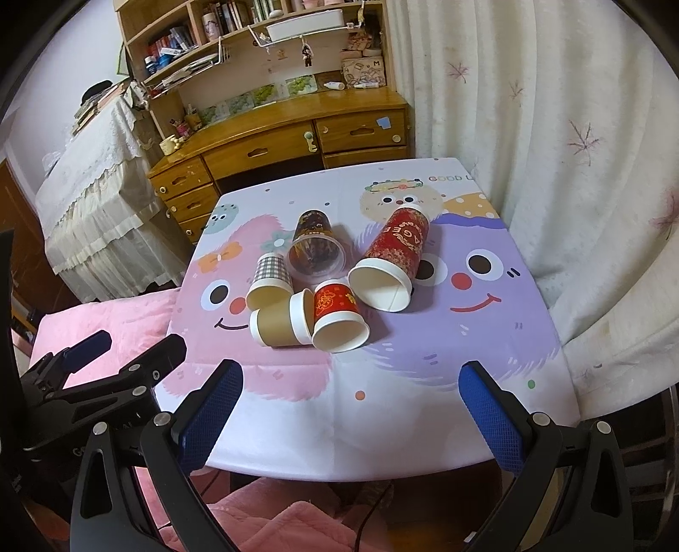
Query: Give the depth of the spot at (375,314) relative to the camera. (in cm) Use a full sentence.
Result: Relative to the camera, the spot at (375,314) sits at a depth of 38.0 cm.
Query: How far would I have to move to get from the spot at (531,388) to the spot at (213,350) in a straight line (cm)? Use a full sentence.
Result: Going straight from the spot at (531,388) to the spot at (213,350) covers 48.8 cm.
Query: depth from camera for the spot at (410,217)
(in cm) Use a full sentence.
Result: The camera is separated from the spot at (410,217) by 38.5 cm.
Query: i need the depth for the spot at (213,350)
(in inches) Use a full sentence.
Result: The spot at (213,350) appears at a camera distance of 15.1 in.
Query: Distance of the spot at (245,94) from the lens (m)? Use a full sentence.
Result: Along the camera's viewing axis, the spot at (245,94) is 1.078 m out.
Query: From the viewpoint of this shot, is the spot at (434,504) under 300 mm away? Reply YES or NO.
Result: NO
